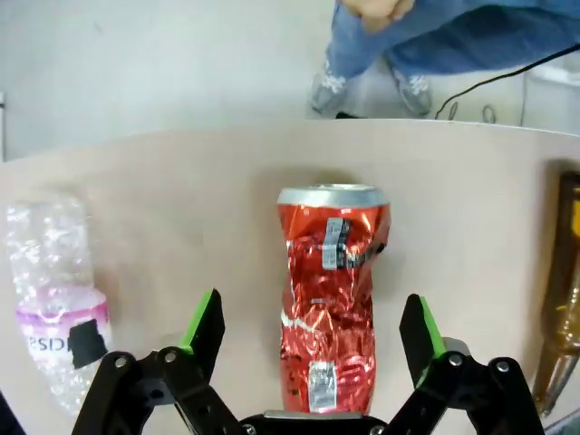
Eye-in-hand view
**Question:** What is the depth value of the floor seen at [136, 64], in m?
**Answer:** 0.91 metres

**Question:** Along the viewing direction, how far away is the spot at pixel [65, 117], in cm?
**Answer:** 94 centimetres

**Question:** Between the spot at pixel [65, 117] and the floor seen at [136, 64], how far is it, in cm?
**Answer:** 33 centimetres

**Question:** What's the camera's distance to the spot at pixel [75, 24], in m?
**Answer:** 0.89 metres

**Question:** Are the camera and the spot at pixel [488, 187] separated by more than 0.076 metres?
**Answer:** yep

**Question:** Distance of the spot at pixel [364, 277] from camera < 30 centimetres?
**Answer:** yep

